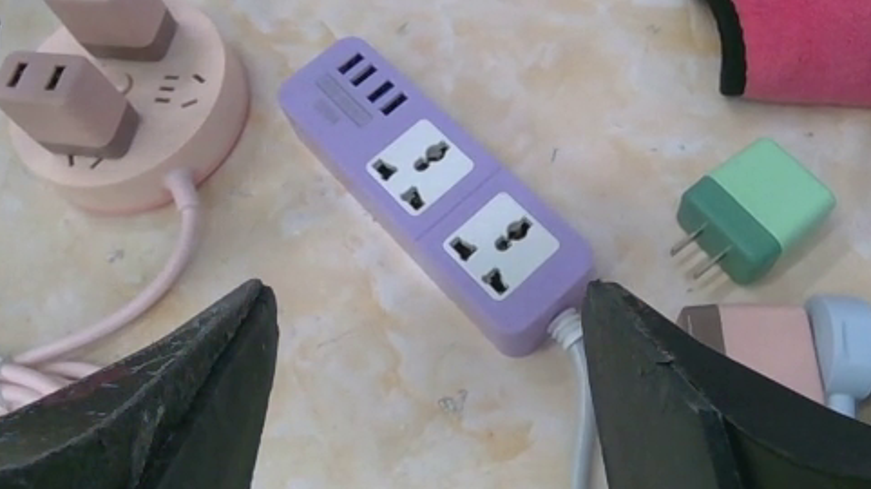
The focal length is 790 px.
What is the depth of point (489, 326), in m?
0.295
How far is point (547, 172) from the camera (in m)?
0.349
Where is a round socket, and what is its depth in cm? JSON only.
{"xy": [185, 89], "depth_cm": 36.7}
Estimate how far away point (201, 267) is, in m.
0.352
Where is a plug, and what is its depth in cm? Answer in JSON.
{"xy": [756, 207], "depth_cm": 30.0}
